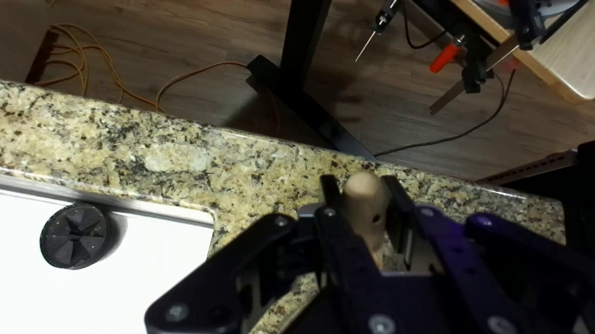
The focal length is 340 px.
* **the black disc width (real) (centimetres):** 8.7
